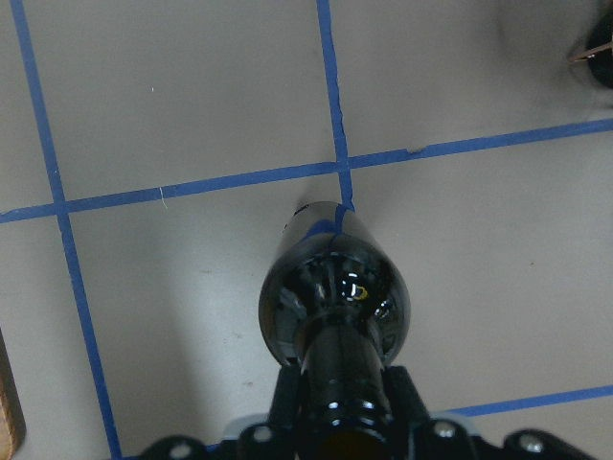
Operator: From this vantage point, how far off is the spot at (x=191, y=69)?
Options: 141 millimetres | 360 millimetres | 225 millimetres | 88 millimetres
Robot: 360 millimetres
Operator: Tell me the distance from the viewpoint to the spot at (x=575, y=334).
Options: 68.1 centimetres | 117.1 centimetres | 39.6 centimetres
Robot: 39.6 centimetres
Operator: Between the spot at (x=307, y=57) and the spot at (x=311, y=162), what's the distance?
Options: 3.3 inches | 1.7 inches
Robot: 3.3 inches
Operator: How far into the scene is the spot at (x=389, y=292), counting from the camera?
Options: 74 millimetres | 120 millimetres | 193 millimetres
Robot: 193 millimetres
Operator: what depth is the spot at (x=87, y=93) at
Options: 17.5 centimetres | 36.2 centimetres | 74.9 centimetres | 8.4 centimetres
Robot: 36.2 centimetres
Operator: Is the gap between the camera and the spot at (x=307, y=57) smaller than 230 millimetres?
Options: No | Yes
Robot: No
